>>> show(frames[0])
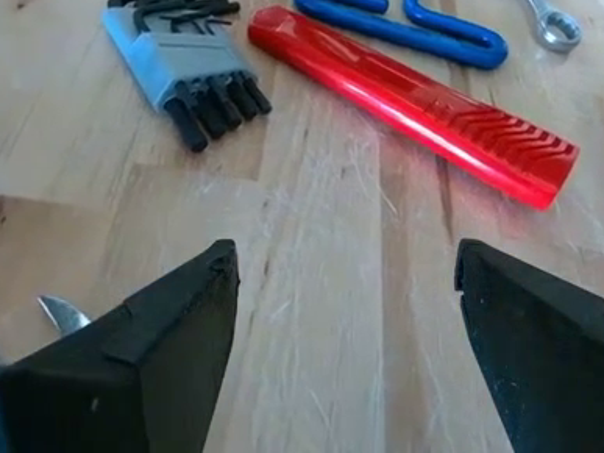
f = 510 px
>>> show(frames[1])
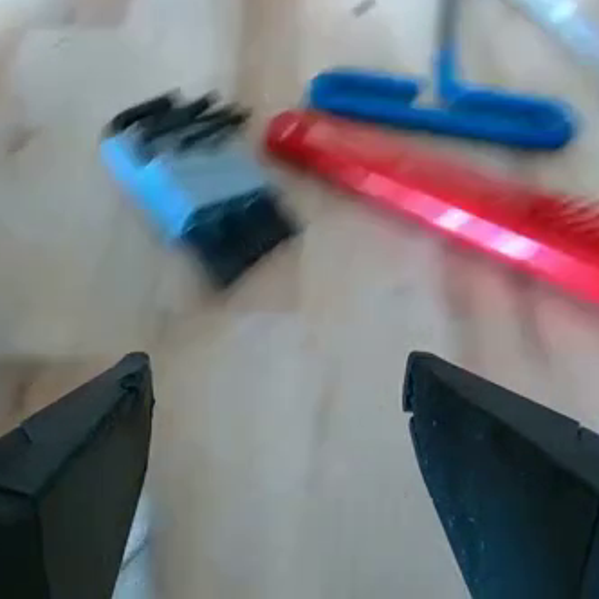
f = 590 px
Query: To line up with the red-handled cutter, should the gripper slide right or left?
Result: right
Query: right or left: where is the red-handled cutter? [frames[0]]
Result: right
